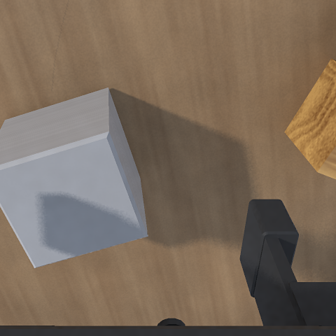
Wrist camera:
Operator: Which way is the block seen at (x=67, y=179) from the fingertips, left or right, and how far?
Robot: Left: 1 cm.
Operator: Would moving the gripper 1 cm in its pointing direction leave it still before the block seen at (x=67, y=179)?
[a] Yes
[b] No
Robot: a
